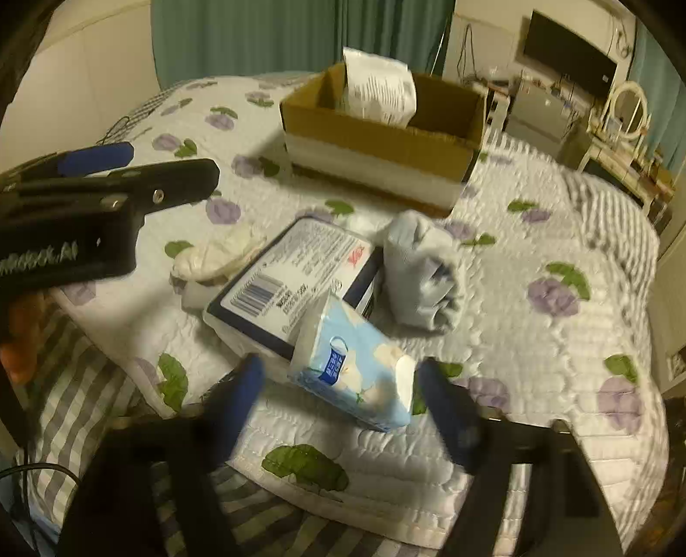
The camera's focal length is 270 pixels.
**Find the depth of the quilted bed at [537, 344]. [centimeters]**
13.4 centimeters

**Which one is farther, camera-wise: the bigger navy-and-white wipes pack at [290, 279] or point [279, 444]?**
the bigger navy-and-white wipes pack at [290, 279]

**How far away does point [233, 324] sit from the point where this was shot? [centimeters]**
13.8 centimeters

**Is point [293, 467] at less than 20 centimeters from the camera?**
yes

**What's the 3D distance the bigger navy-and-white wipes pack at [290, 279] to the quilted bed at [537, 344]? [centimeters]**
16.2 centimeters

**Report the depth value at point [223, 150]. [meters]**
0.293 meters

